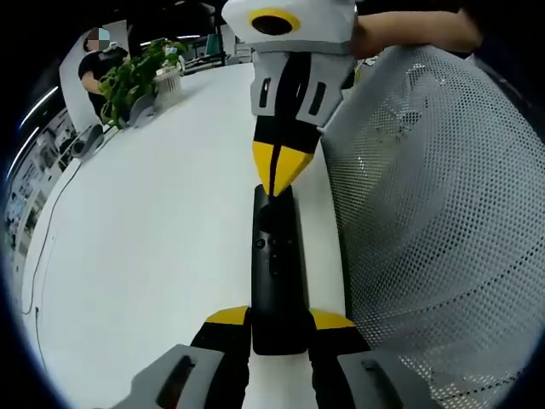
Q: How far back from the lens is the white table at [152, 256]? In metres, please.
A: Around 0.146m
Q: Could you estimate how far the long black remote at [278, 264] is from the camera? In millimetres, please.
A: Around 128mm
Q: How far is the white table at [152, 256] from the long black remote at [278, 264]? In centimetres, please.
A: Around 12.9cm
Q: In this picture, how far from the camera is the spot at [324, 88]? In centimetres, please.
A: Around 9.9cm
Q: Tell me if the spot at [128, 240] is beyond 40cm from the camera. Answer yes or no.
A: No
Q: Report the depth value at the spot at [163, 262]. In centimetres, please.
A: Around 14.3cm
